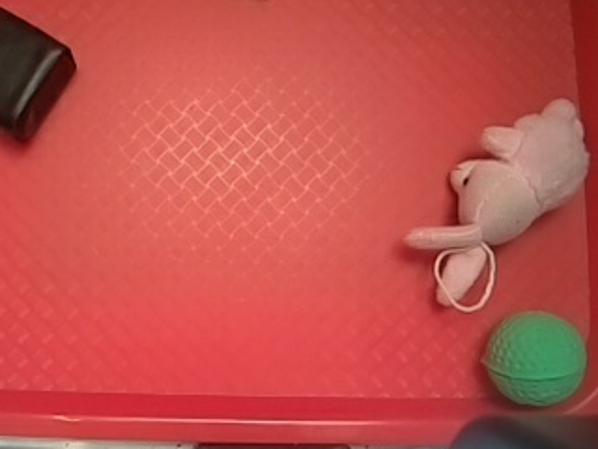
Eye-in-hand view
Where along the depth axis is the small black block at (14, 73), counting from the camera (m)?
Approximately 0.262 meters
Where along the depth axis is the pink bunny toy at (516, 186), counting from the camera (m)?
Approximately 0.291 meters
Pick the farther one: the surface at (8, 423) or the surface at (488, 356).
The surface at (488, 356)
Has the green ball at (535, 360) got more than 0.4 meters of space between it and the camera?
No
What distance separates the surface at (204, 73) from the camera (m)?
Approximately 0.297 meters
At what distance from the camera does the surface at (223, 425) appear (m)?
Approximately 0.265 meters
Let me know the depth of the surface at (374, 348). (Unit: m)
Approximately 0.297 meters
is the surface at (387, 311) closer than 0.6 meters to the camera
Yes
